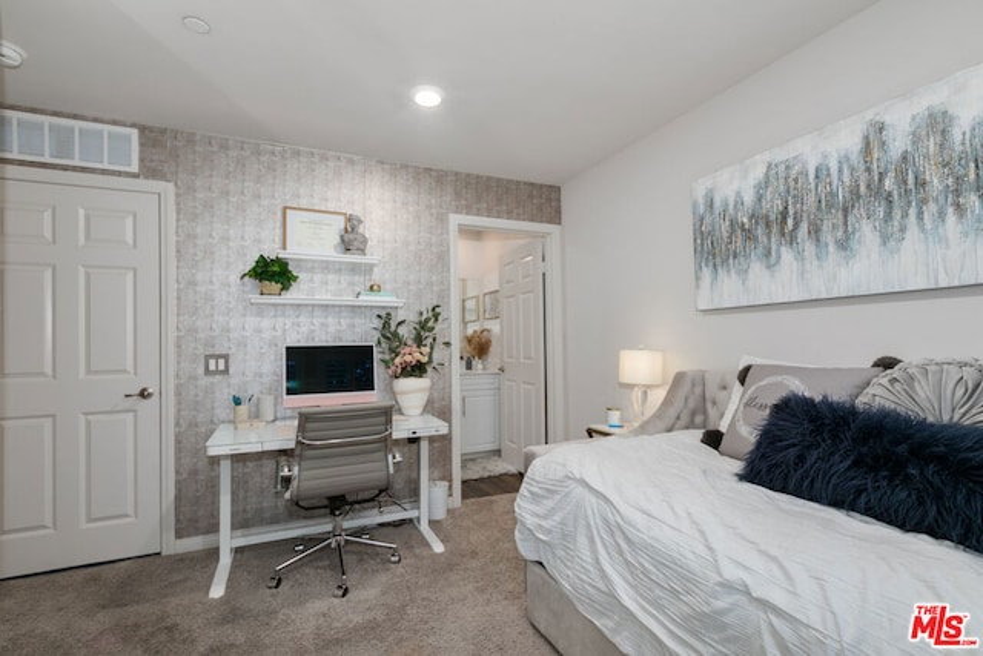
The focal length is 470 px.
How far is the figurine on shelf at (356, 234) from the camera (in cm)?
314.5
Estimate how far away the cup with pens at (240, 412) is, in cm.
275.6
